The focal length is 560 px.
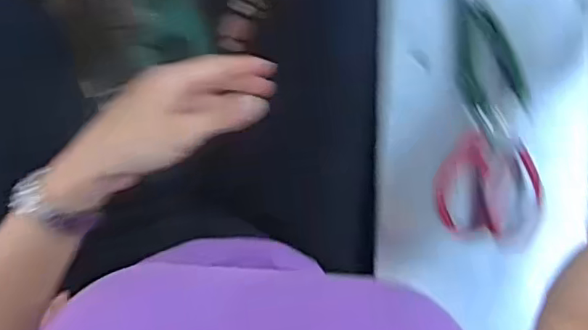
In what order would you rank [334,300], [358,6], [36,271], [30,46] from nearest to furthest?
[334,300] → [36,271] → [358,6] → [30,46]

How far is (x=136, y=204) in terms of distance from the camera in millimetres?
577

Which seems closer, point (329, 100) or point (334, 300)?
point (334, 300)

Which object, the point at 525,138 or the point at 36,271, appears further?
the point at 525,138

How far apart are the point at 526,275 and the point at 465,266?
6.5 centimetres

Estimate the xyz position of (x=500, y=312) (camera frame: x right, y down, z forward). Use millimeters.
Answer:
(210, 150, 583)

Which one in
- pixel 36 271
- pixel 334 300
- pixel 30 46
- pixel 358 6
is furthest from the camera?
pixel 30 46

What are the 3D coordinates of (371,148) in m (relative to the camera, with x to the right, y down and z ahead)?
(0.077, -0.017, 0.562)

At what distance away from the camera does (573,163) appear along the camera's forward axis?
23.13 inches

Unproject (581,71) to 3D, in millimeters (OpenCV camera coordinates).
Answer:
(299, -98, 578)

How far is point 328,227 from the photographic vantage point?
55.7 cm

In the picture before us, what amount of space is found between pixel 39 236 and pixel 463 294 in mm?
408

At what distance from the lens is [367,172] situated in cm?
56.5

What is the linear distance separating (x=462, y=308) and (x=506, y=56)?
10.19 inches

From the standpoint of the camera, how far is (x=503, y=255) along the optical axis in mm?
584

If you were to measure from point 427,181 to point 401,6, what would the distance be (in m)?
0.180

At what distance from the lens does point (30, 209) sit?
36.9 cm

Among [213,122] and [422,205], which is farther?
[422,205]

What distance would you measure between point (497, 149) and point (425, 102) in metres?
0.089

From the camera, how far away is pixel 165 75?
395 millimetres

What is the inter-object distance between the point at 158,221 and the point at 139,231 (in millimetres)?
28

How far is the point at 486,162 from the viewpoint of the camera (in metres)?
0.581

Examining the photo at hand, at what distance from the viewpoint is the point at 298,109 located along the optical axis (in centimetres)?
55.2
